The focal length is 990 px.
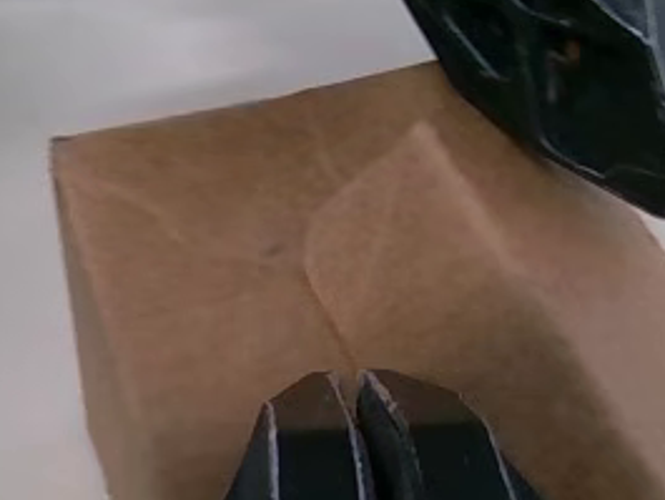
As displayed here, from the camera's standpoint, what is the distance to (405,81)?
133 mm

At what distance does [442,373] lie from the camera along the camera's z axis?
10.6 cm

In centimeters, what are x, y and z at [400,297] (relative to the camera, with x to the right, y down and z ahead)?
(0.8, 0.6, 11.2)

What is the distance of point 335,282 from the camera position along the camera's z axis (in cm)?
11.6

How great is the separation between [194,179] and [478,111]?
37 mm

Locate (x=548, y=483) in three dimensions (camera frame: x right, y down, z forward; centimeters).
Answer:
(2.0, 2.2, 9.2)

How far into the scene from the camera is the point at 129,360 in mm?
107

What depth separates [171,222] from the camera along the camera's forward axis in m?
0.12

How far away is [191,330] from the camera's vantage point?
0.363 feet

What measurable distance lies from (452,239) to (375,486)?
1.68 inches

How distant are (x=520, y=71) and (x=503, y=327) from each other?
32 mm

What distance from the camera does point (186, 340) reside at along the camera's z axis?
4.31 inches

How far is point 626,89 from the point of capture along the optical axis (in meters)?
0.11

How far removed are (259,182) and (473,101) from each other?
2.8 cm

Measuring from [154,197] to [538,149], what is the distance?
4.6cm

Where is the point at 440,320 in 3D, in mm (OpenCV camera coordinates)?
(12, 8, 109)

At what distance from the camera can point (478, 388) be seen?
0.337 feet
